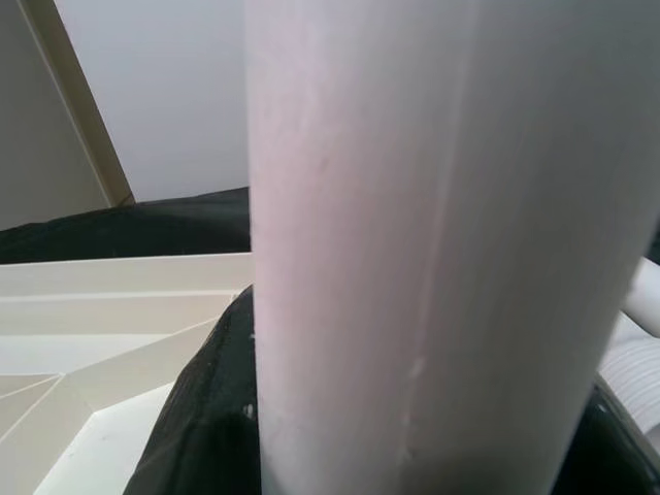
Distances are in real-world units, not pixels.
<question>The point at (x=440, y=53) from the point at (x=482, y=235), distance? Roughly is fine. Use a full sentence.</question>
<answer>From the point at (x=440, y=53) to the point at (x=482, y=235) it is 0.02 metres.</answer>
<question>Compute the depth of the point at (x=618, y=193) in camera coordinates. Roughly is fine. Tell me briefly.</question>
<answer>The camera depth at the point at (x=618, y=193) is 0.05 metres.</answer>
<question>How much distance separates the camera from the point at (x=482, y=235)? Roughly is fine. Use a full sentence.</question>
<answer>In this image, the depth of the point at (x=482, y=235) is roughly 0.05 metres.</answer>
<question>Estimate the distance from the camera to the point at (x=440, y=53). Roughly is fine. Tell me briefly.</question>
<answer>The point at (x=440, y=53) is at a depth of 0.04 metres.</answer>
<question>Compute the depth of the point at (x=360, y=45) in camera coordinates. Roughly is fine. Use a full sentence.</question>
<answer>Looking through the camera, the point at (x=360, y=45) is about 0.04 metres away.</answer>
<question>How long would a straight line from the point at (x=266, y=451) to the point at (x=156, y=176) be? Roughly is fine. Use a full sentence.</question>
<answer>The distance separating the point at (x=266, y=451) and the point at (x=156, y=176) is roughly 0.52 metres.</answer>
